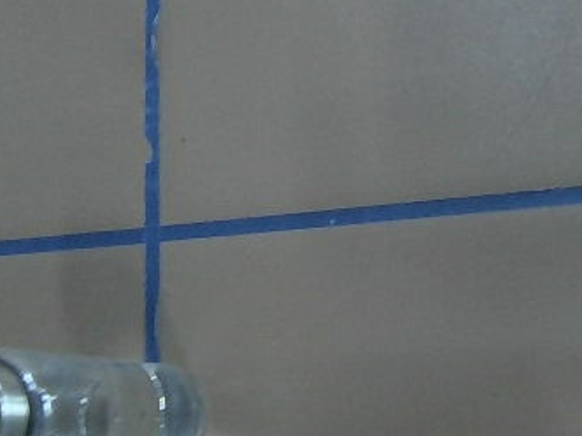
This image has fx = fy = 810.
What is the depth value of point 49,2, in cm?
56.5 centimetres.
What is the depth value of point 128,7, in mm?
545 millimetres.
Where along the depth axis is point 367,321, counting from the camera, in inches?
17.9 inches.
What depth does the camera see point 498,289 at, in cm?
43.4 centimetres.
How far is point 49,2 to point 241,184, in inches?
7.4 inches.
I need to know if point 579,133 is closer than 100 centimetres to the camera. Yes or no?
Yes.
